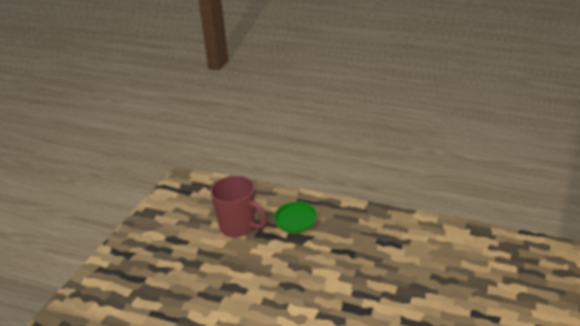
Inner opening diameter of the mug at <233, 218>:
3.1 inches
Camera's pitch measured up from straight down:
55 degrees
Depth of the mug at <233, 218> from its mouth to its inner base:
3.5 inches
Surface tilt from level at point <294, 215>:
1 degree
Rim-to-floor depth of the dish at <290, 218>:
0.4 inches
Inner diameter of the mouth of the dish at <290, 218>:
3.3 inches
